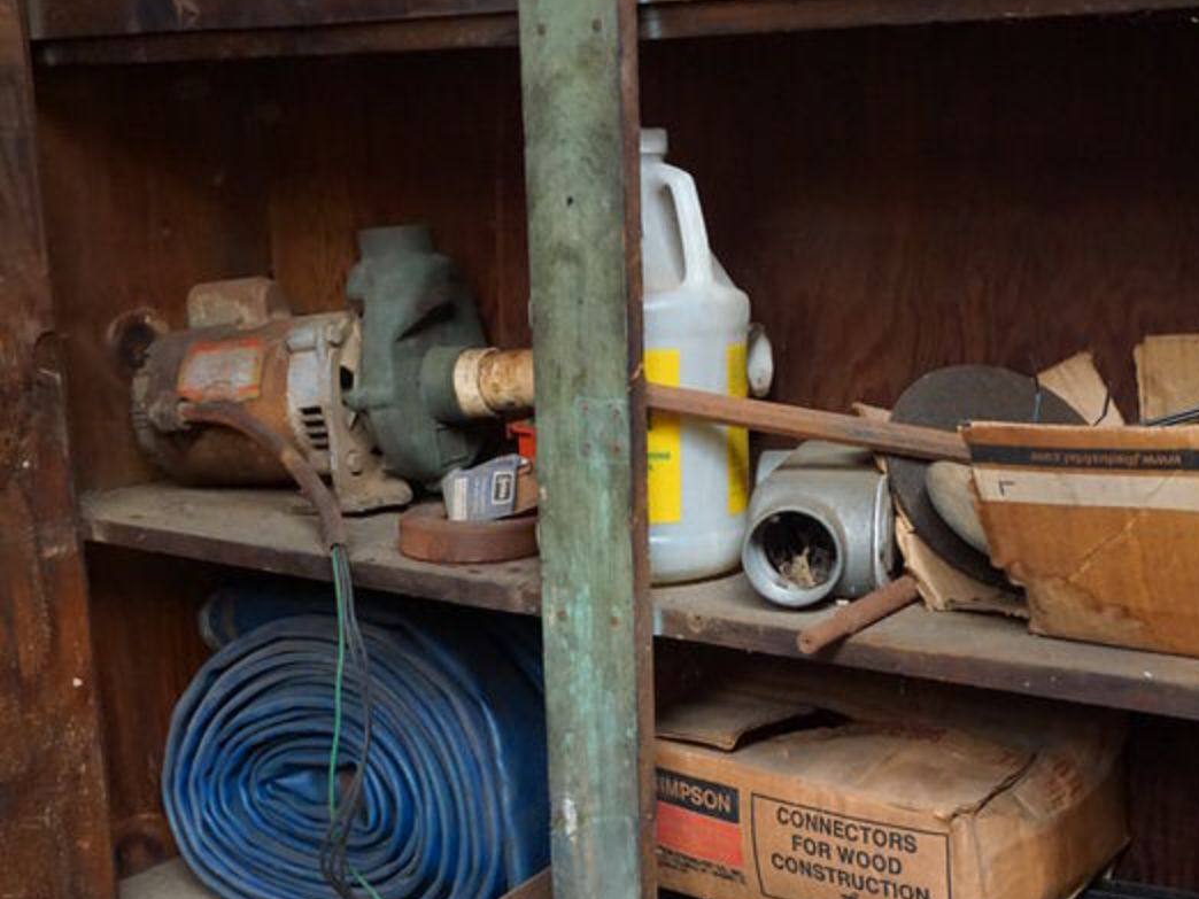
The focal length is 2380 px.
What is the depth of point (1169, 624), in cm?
136.7
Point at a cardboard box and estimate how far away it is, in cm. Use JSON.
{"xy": [889, 813], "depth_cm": 149.2}
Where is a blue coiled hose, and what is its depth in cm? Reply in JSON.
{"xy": [410, 782], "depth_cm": 177.1}
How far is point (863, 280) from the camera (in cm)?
173.8
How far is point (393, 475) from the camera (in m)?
1.82
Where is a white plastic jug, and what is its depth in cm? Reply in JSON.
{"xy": [697, 363], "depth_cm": 154.9}
